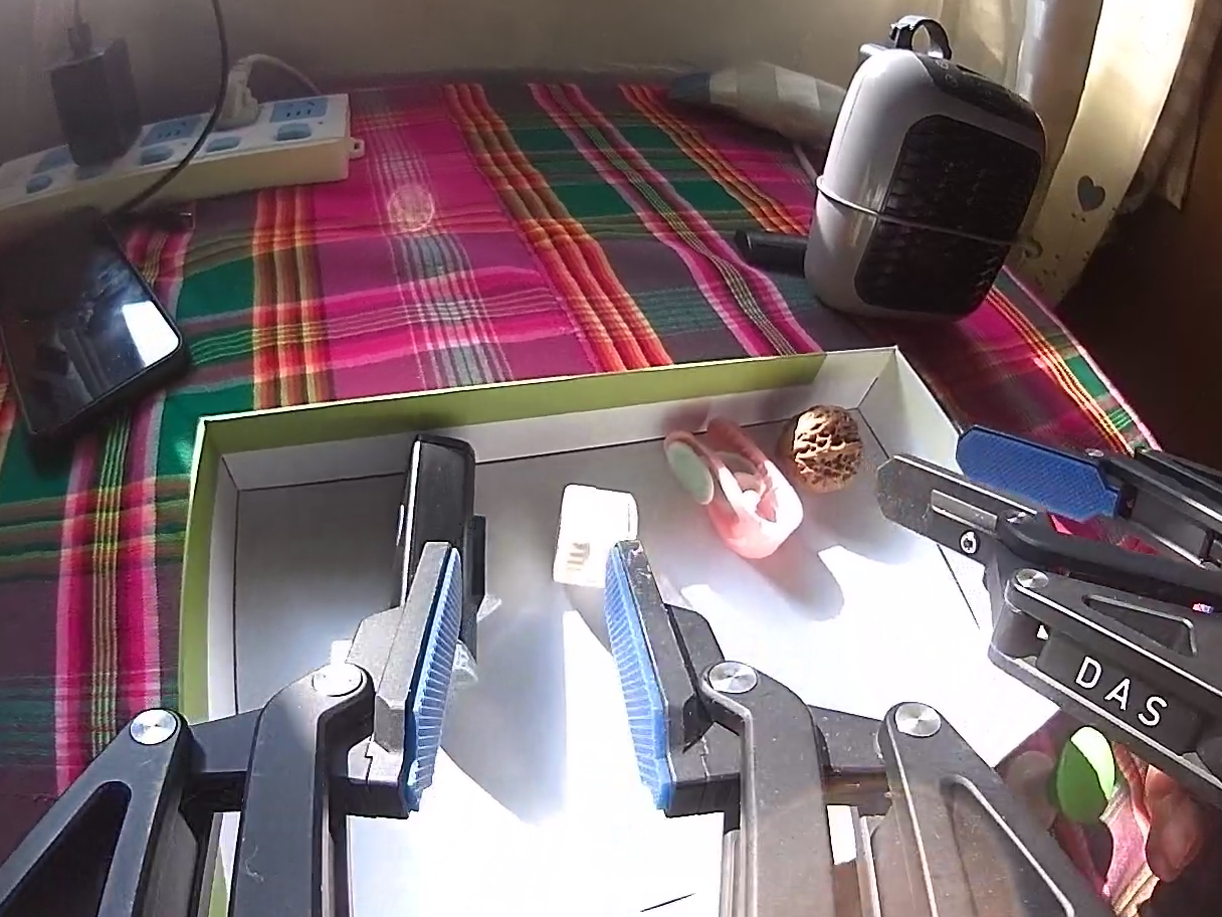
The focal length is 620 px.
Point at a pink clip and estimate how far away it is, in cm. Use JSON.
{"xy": [752, 501], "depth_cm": 17.9}
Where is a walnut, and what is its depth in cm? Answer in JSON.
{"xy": [819, 446], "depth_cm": 18.8}
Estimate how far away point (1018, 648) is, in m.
0.080
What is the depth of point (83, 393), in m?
0.191
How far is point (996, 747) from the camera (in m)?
0.138
